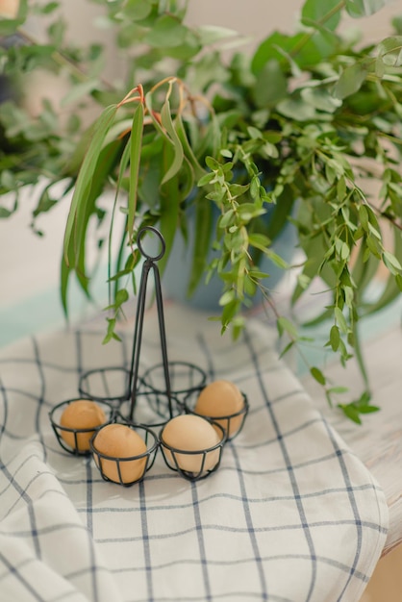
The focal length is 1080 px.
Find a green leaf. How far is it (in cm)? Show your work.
Position in the image: (87, 182)
Edges: (65, 261), (108, 107)
Size in pixels = √((108 − 65)² + (261 − 107)²) = 160 px
Actual size ≈ 11.7 cm
Depth = focal length × actual size / size in pixels = 1080 × 11.7 / 160 = 79.0 cm
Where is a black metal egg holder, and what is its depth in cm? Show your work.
Position in the image: (147, 391)
Edges: (143, 228), (143, 476)
Size in pixels = 476 − 228 = 248 px
Actual size ≈ 21.4 cm
Depth = focal length × actual size / size in pixels = 1080 × 21.4 / 248 = 93.2 cm
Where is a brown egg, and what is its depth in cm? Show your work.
Position in the image: (191, 441)
Edges: (170, 420), (213, 466)
Size in pixels = √((213 − 170)² + (466 − 420)²) = 63 px
Actual size ≈ 4.9 cm
Depth = focal length × actual size / size in pixels = 1080 × 4.9 / 63 = 84.0 cm
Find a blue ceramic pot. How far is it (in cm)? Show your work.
Position in the image: (215, 284)
Edges: (163, 285), (294, 250)
Size in pixels = √((294 − 163)² + (285 − 250)²) = 136 px
Actual size ≈ 13.7 cm
Depth = focal length × actual size / size in pixels = 1080 × 13.7 / 136 = 108.8 cm
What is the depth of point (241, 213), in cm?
76.6
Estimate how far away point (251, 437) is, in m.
0.91
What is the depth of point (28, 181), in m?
0.98
